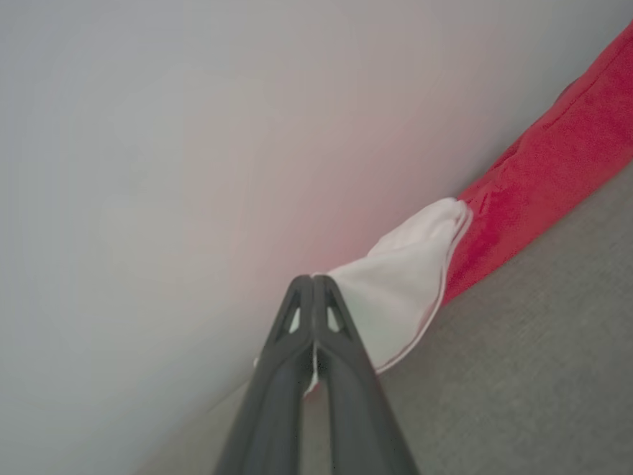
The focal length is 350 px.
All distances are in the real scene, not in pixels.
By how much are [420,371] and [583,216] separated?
6.11 inches

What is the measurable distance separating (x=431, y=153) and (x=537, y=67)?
0.126 m

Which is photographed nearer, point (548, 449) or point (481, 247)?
point (548, 449)

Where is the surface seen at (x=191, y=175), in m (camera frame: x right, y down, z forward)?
(-0.092, -0.046, 0.262)

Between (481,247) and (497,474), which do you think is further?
(481,247)

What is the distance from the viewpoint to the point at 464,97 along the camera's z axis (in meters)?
0.307

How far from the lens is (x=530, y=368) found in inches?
7.62

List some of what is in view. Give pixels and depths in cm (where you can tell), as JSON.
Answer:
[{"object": "garment", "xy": [587, 129], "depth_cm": 26.8}, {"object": "pale wall", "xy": [77, 158]}]

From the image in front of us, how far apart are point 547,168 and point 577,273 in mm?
97

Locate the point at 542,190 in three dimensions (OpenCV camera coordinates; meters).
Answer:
(0.176, -0.036, 0.269)

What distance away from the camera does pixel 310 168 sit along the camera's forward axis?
0.969 ft

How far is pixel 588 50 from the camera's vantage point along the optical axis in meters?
0.329

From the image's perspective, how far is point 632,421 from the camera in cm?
16.1

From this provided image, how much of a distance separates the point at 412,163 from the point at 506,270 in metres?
0.138

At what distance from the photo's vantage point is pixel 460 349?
0.711ft

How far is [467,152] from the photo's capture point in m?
0.351

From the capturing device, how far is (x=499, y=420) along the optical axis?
0.185 meters
